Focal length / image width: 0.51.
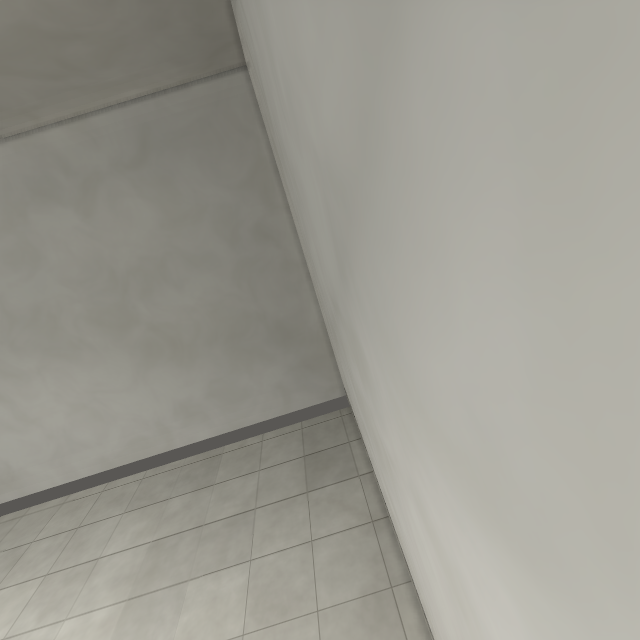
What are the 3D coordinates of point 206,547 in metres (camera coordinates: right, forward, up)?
(-0.675, 2.013, -1.353)

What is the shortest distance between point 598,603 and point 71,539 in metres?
3.291

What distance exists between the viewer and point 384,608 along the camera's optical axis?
1458 millimetres

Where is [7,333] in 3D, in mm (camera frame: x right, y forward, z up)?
(-2483, 2689, -107)

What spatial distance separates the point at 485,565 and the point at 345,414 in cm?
268.7

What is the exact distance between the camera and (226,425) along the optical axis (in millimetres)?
3114

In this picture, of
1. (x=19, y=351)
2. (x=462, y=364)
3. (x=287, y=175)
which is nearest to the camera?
(x=462, y=364)

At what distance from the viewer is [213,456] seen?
2.847 meters

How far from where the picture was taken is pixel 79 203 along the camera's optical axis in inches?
97.65

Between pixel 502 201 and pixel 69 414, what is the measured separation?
369.9 cm

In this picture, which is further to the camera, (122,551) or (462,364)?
(122,551)

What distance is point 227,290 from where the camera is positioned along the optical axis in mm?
2766

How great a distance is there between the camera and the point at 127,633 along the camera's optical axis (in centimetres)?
167.3

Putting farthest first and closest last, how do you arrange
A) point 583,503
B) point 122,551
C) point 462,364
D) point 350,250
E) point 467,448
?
point 122,551
point 350,250
point 467,448
point 462,364
point 583,503

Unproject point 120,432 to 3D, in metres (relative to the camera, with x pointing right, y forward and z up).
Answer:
(-1.784, 3.028, -1.006)

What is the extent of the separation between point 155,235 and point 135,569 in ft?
7.265

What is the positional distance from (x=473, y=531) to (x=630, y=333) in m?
0.244

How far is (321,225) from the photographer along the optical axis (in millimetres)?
671

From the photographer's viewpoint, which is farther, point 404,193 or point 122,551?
point 122,551

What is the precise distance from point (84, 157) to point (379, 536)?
308.9 centimetres

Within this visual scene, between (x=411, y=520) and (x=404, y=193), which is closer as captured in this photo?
(x=404, y=193)

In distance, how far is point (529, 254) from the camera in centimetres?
10.0

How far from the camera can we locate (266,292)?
2.803 meters
